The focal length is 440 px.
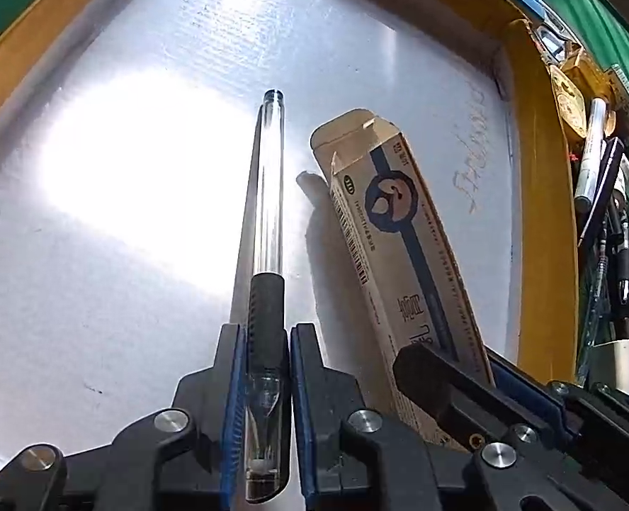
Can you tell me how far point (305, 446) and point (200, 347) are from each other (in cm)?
6.5

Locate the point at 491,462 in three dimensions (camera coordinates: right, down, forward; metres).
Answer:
(0.034, 0.039, 0.070)

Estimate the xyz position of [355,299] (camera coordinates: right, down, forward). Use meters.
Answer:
(0.015, 0.016, 0.160)

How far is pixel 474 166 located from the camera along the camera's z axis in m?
0.214

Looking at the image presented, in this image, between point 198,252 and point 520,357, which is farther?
point 520,357

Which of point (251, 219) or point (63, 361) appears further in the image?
point (251, 219)

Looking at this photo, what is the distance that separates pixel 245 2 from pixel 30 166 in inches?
5.12

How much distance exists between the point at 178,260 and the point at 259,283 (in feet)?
0.100

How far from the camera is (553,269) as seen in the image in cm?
17.8

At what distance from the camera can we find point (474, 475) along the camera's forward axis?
0.230 ft

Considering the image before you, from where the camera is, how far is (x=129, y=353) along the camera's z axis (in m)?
0.122

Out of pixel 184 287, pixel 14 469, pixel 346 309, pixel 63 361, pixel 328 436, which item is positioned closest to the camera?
pixel 14 469

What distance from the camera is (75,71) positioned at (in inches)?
5.46

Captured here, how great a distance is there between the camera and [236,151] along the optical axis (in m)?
0.159

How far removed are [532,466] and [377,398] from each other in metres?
0.085

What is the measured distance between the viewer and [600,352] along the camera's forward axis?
0.707 feet

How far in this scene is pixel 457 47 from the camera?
246 millimetres

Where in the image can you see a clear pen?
[267, 198]
